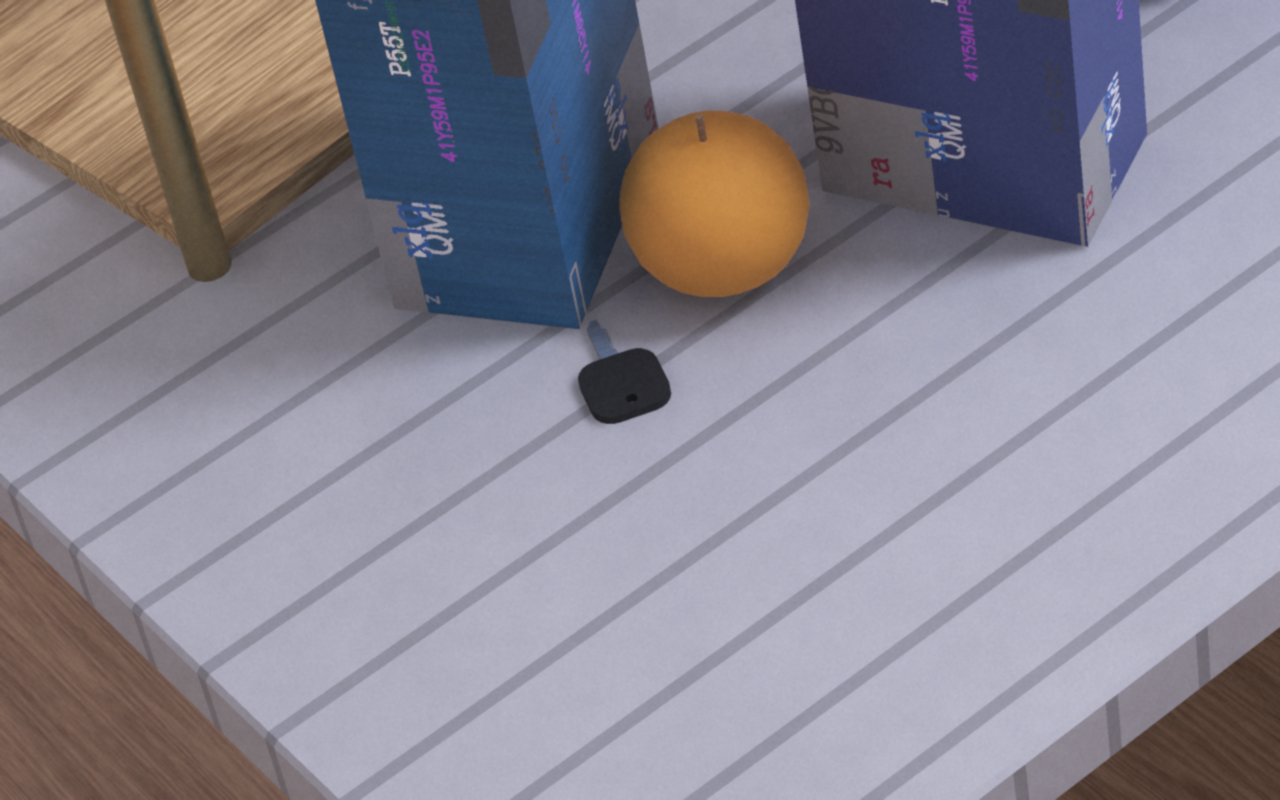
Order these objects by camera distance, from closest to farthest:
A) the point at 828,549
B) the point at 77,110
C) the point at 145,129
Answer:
the point at 828,549 → the point at 145,129 → the point at 77,110

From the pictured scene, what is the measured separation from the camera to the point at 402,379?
1.330 metres

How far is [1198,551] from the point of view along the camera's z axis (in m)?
1.229

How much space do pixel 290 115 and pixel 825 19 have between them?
0.714ft

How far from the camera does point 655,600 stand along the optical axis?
4.088ft

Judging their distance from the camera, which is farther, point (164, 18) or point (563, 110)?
point (164, 18)

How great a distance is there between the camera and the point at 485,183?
1.295m

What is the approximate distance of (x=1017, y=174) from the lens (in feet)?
4.322

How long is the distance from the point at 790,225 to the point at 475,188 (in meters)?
0.104

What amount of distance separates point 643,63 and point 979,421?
186mm

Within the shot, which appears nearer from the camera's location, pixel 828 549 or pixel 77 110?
pixel 828 549

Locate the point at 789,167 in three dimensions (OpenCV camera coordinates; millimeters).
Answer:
(49, -77, 1310)

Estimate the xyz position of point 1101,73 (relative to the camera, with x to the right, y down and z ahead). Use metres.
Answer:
(0.151, -0.107, 1.299)

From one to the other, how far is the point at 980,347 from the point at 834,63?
4.19 inches

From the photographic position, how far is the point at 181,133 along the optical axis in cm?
133.1

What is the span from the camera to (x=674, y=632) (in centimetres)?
123.6

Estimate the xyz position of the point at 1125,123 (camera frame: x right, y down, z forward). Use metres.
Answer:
(0.163, -0.093, 1.336)

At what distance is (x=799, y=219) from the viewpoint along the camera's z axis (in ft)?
4.307

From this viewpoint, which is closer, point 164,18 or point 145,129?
point 145,129

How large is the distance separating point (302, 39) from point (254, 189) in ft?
0.260

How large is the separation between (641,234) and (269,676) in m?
0.194

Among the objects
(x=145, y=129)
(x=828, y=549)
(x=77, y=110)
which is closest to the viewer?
(x=828, y=549)

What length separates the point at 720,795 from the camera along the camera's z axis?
1188 millimetres
